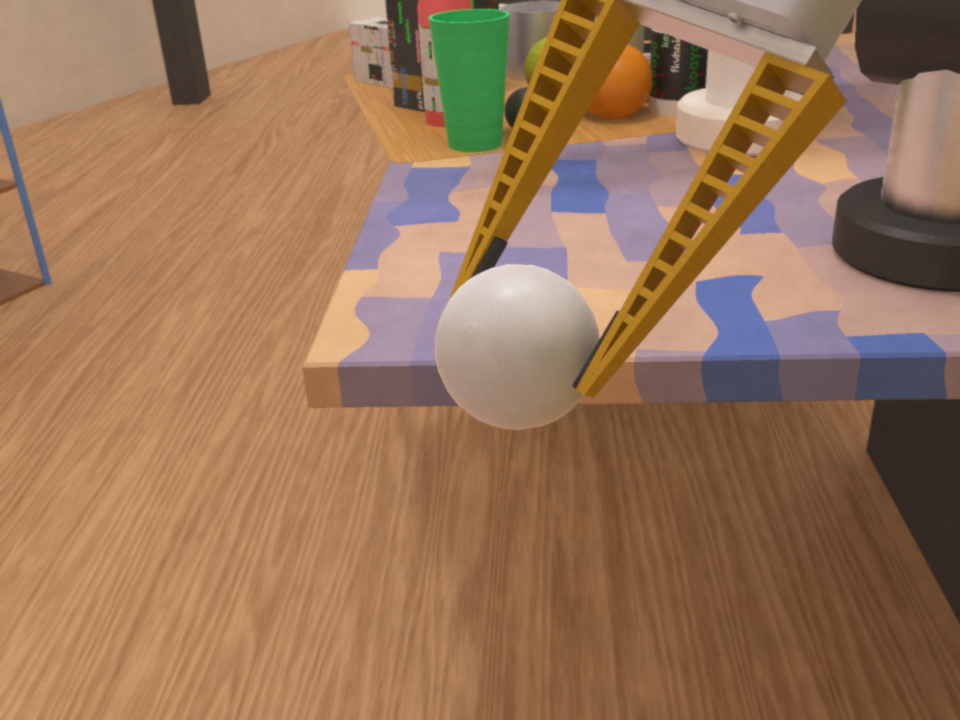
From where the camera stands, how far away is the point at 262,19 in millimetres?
4819

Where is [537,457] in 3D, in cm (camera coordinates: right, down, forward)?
(9.7, 16.4, 162.8)

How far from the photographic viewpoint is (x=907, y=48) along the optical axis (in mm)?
553

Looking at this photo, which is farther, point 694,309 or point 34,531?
point 34,531

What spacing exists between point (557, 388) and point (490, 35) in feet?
1.93

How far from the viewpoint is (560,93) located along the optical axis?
33.4cm

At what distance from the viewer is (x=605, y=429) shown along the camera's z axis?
1694 millimetres

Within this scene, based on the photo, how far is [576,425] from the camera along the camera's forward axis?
1.71 meters

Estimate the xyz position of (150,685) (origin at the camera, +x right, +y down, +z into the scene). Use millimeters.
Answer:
(-415, 410, 1222)

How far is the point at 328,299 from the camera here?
222.6cm

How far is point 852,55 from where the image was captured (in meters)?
1.16

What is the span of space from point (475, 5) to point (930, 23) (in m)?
0.56

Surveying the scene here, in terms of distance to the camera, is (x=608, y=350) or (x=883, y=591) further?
(x=883, y=591)

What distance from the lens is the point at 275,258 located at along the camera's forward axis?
2460 millimetres

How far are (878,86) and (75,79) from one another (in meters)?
3.68

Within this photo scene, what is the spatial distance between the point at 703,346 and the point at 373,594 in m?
0.92

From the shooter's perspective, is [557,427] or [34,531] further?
[557,427]

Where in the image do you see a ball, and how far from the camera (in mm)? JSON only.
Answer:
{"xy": [515, 346], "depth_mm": 306}
